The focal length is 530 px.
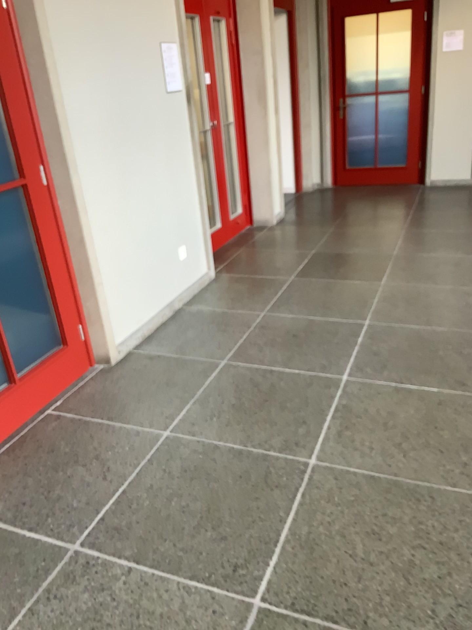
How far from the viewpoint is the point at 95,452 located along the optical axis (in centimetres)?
237

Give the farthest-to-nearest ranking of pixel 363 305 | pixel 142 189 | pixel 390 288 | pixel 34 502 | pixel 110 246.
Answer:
pixel 390 288
pixel 363 305
pixel 142 189
pixel 110 246
pixel 34 502

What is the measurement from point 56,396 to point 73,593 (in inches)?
49.5

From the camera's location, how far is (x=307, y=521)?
1.91 meters

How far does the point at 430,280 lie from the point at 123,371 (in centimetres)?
230

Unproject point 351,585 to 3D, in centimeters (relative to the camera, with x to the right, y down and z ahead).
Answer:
(36, 85, 165)

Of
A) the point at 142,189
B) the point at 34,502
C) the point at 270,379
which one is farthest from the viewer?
the point at 142,189

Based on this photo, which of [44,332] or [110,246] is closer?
[44,332]

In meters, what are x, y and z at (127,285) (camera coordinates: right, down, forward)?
(-0.67, -0.17, 3.26)

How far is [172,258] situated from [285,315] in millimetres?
908

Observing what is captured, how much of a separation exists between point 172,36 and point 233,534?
3.15 metres

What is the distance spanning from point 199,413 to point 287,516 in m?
0.79

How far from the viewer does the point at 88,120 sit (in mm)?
2809

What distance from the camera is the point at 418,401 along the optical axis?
8.28 feet

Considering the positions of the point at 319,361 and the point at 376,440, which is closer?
the point at 376,440

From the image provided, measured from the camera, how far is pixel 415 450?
221 centimetres

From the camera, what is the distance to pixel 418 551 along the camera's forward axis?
5.74 feet

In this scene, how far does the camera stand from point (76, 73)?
269 cm

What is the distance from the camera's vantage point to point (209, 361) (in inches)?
120

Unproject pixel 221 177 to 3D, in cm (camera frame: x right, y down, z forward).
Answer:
(-15, -128, 497)

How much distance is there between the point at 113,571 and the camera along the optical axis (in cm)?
178

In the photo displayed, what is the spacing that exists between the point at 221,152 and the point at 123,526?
3.77 metres

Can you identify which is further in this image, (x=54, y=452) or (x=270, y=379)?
(x=270, y=379)
